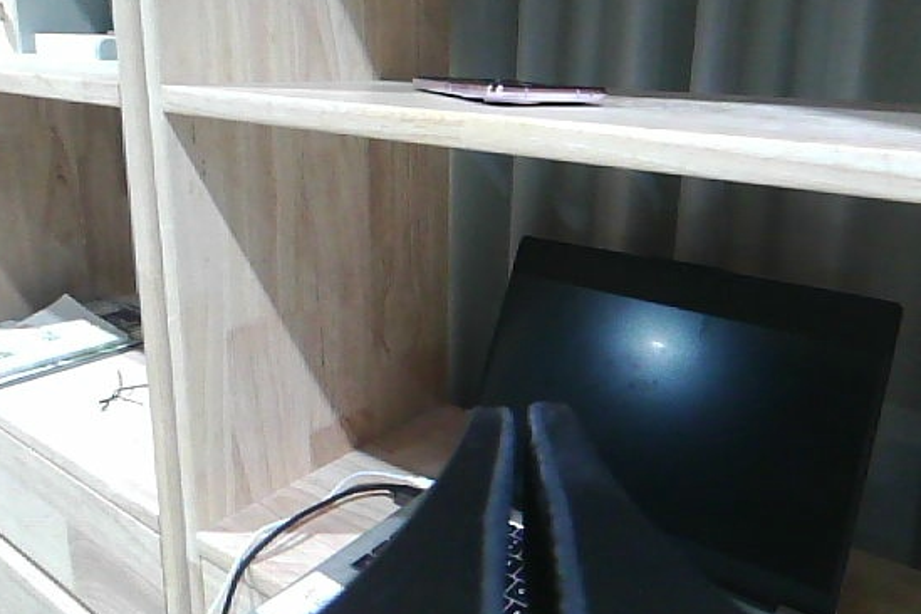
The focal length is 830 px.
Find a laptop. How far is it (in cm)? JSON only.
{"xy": [725, 391], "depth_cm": 60.2}
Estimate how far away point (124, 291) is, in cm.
117.7
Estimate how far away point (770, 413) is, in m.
0.582
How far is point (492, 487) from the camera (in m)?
0.091
